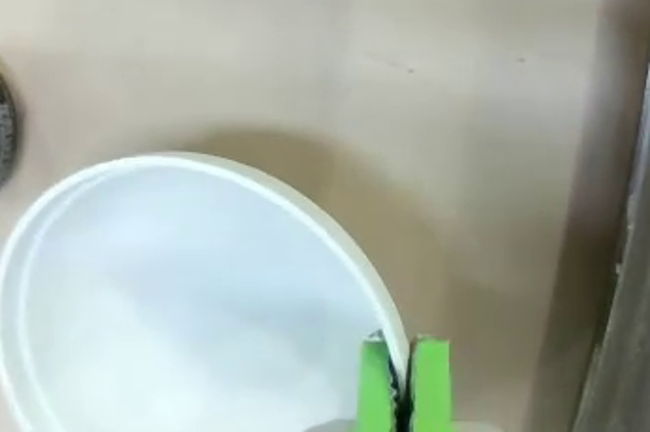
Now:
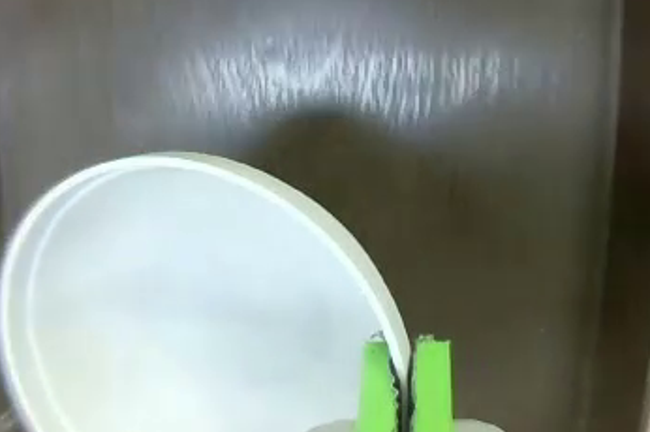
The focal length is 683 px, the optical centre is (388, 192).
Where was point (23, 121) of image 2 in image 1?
out of view
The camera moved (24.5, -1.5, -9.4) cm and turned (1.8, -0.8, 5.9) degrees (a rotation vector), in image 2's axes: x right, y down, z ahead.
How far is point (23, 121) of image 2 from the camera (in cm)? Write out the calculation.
Same point in image 1: out of view, so can't triangulate
Depth ≈ 25.8 cm
